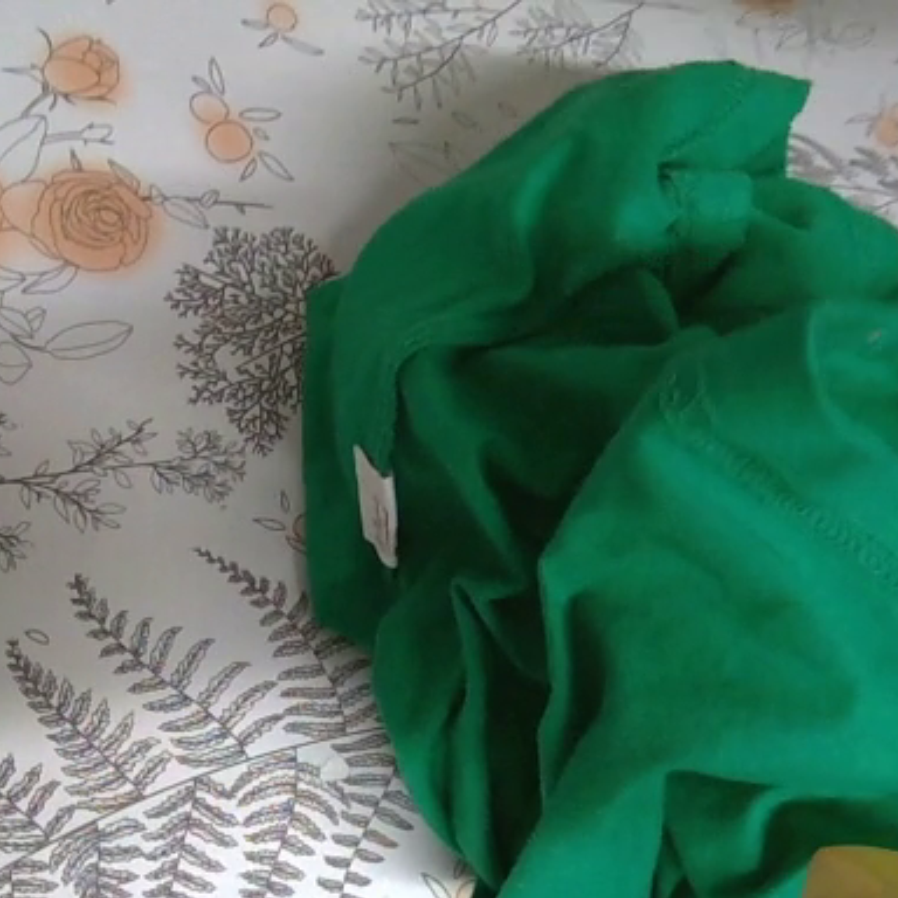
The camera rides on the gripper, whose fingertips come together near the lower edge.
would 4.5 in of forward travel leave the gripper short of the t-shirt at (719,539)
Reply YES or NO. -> NO
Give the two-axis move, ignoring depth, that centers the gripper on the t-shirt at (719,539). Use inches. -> right: 2.2 in and up: 0.6 in
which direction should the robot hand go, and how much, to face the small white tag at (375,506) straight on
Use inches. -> right: 0.3 in and up: 0.0 in
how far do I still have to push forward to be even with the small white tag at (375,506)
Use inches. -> roughly 4.1 in
